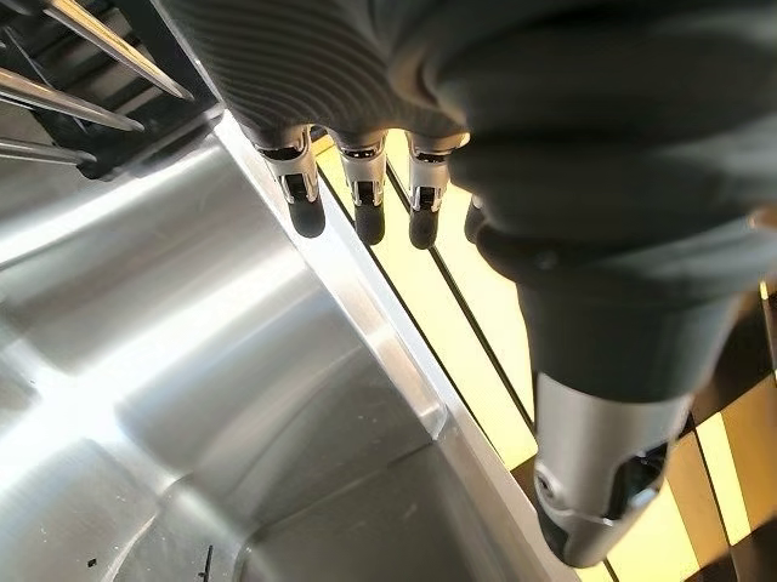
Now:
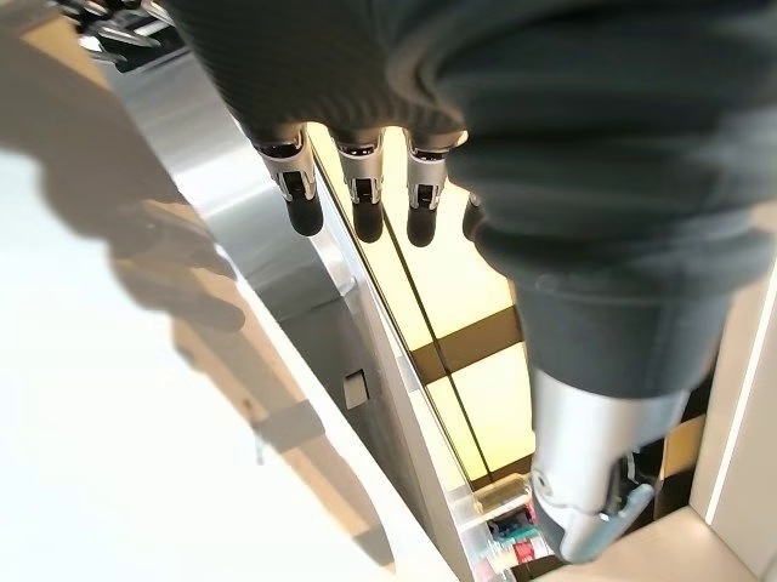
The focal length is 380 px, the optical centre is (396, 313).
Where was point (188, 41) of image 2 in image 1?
on the gripper
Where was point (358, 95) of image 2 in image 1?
on the gripper
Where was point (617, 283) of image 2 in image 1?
on the gripper
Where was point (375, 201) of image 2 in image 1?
on the gripper
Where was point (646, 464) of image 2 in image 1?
on the gripper
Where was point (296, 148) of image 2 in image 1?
on the gripper
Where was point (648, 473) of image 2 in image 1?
on the gripper
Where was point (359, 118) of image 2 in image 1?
on the gripper
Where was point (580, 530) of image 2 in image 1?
on the gripper
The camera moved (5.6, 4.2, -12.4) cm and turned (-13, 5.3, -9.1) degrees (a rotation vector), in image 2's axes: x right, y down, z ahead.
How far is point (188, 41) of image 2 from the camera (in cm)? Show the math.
Same point in image 1: it moves with the camera, so can't triangulate
Depth by eye: about 7.7 cm
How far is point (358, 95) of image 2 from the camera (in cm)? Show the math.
Same point in image 1: it moves with the camera, so can't triangulate
Depth by eye: about 7.2 cm
